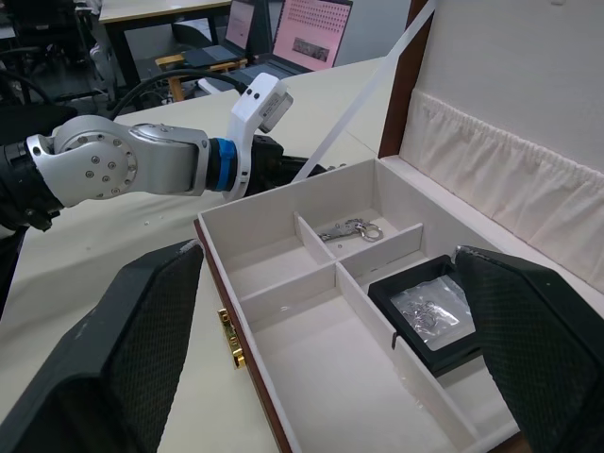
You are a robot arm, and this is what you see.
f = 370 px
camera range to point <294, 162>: 36 centimetres
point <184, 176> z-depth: 32 centimetres
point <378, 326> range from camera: 23 centimetres
